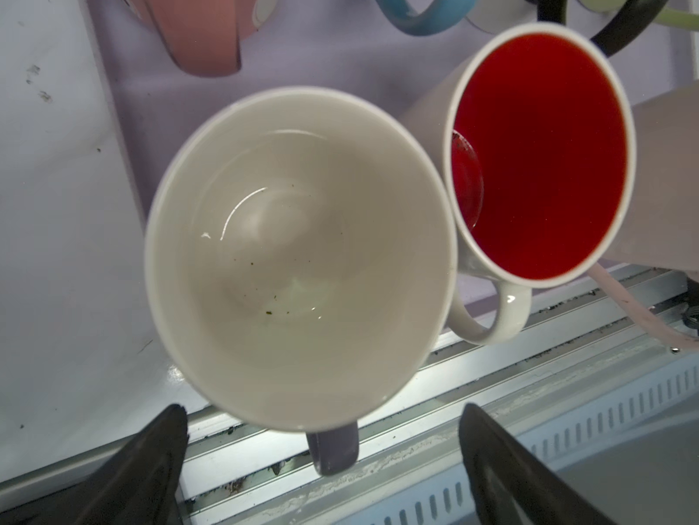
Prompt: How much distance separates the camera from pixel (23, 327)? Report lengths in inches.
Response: 5.0

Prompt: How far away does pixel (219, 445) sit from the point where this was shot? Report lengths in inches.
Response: 6.4

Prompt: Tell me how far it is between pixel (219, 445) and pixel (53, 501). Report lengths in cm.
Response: 8.0

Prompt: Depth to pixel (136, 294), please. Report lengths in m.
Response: 0.141

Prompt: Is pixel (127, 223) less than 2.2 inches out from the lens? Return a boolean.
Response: False

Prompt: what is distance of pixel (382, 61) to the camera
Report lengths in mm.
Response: 171

